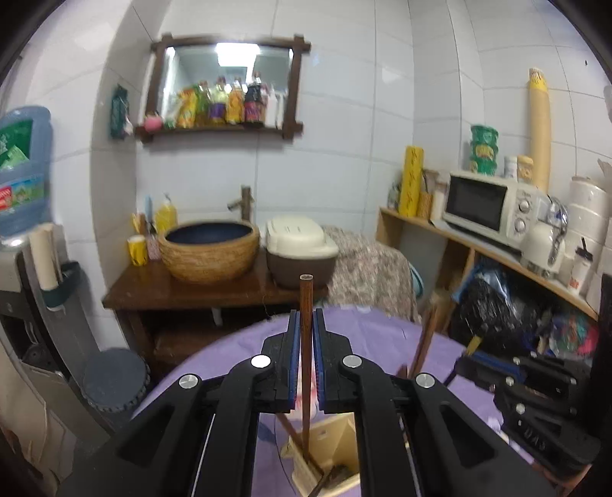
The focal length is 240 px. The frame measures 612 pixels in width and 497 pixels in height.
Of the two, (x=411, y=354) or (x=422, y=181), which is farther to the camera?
(x=422, y=181)

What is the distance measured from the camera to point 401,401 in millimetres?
61

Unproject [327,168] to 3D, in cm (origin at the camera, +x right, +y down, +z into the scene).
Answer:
(10.2, -44.3, 111.7)

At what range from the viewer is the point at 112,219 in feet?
2.12

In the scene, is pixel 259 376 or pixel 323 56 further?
pixel 323 56

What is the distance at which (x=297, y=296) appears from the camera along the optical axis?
74.0 centimetres

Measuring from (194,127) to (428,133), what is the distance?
119.1 centimetres

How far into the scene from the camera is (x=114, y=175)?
623 mm

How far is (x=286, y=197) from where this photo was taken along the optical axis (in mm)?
1110

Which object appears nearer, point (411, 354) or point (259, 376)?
point (259, 376)

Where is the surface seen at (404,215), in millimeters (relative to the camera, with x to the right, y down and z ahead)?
(494, -213, 1112)

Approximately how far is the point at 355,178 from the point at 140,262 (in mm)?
1114

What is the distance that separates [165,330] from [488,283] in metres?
1.29

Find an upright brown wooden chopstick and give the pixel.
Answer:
(305,302)

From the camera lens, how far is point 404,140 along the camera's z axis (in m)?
1.18

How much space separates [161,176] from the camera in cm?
87.9

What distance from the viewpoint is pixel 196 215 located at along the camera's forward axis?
3.287 feet

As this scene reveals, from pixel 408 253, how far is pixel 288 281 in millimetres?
902
